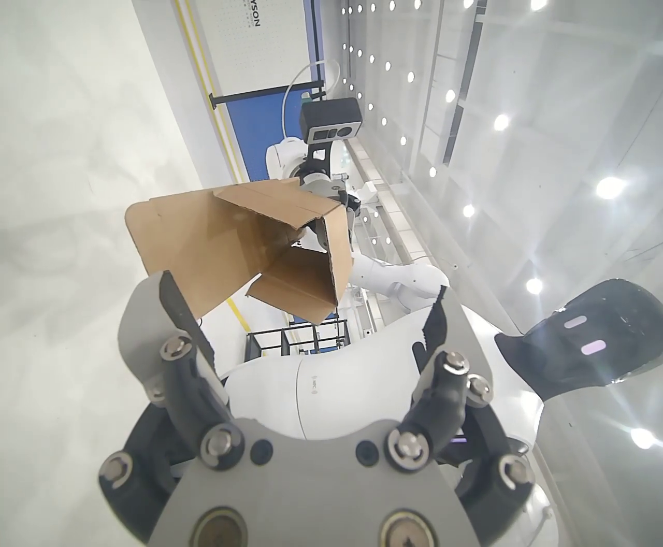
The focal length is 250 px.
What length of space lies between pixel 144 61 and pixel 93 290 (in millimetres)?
444

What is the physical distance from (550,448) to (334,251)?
226.34 inches

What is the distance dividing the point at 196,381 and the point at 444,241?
612.0cm

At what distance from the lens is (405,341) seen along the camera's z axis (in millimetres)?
497

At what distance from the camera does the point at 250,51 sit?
2271 millimetres

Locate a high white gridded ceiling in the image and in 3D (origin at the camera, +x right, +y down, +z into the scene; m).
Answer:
(518, 93), at (3.117, -2.860, 3.534)

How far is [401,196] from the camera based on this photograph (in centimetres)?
650.1

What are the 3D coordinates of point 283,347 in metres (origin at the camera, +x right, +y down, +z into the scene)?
(-0.371, 0.771, 2.774)

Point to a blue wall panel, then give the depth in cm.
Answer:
(256, 144), 291.7 cm

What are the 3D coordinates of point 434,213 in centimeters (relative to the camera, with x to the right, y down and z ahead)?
(270.3, -149.3, 560.2)

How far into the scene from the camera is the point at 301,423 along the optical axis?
49.7cm

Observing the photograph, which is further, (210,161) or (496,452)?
(210,161)

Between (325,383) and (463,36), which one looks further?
(463,36)

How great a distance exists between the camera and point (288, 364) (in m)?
0.592

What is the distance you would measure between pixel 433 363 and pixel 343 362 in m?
0.486

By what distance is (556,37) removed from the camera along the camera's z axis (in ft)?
9.376

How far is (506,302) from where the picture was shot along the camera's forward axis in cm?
443.4

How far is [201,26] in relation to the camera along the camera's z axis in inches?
82.48

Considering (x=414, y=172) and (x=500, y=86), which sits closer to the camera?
(x=500, y=86)
